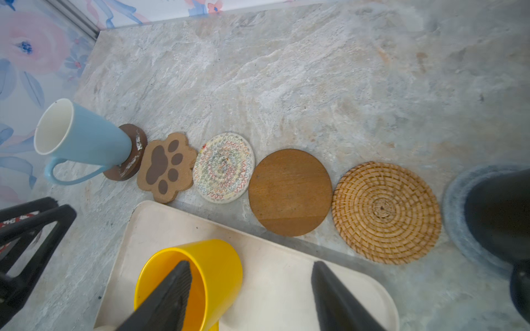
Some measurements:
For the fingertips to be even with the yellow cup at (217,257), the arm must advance 7.6 centimetres.
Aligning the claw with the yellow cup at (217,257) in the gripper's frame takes 3.4 centimetres to the left and 8.6 centimetres down.
